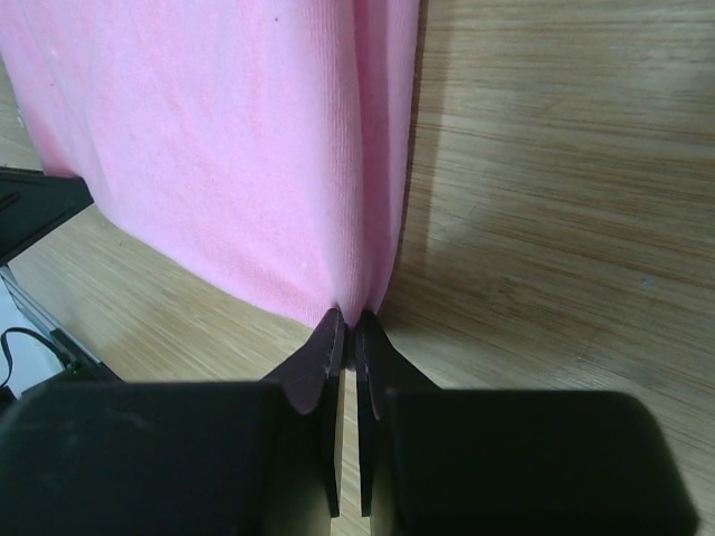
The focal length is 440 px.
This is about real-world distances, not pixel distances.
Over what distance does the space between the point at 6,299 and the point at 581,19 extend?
0.857 meters

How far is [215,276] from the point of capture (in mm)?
196

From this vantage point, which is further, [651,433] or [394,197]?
[394,197]

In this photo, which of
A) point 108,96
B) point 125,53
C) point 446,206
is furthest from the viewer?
point 108,96

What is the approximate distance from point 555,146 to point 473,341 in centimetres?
5.9

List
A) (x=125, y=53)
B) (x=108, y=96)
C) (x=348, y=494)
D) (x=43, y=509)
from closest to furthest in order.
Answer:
(x=43, y=509)
(x=125, y=53)
(x=108, y=96)
(x=348, y=494)

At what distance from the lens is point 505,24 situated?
86 millimetres

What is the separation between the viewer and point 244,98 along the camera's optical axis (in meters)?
0.134

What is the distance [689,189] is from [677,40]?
0.083 feet

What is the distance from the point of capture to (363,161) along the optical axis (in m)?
0.119

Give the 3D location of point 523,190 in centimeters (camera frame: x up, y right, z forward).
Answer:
(1.7, 3.7, 9.8)

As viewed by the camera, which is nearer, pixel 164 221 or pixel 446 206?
pixel 446 206

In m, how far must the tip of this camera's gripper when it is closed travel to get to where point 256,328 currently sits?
0.076

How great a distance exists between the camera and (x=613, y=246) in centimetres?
9.1

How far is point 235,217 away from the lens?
0.165 metres

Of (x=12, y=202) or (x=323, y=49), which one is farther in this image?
(x=12, y=202)

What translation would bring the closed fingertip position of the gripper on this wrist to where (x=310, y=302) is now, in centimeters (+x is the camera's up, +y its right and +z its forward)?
(0.6, -1.5, 0.7)

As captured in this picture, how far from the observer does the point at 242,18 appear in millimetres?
119

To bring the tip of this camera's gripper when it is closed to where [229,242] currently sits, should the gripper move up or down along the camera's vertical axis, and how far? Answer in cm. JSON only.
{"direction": "up", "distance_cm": 2.8}

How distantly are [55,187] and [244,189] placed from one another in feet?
0.510

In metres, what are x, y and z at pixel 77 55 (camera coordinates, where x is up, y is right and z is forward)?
(0.094, -0.125, 0.192)

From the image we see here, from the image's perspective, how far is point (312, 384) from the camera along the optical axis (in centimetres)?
8.3

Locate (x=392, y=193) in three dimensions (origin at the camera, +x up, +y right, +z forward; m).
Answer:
(0.020, 0.009, 0.119)

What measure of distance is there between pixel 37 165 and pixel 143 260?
141 millimetres

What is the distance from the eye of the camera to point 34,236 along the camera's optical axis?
0.787 ft

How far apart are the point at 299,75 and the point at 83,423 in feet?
0.332

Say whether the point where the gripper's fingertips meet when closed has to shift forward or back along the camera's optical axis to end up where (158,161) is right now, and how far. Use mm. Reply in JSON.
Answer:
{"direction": "forward", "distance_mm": 36}
